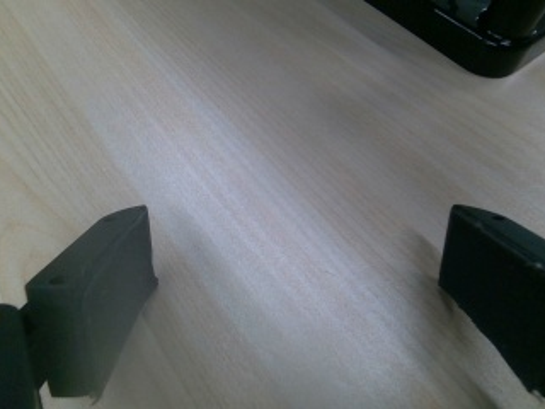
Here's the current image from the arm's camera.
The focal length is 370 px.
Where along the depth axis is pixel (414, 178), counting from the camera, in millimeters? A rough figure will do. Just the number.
119
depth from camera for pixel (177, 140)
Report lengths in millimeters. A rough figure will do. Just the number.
125
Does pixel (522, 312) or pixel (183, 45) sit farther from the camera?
pixel (183, 45)
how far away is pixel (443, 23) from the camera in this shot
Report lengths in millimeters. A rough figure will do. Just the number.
138
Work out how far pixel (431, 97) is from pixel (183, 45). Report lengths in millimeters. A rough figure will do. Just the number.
99
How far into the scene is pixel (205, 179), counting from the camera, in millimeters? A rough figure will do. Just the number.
118
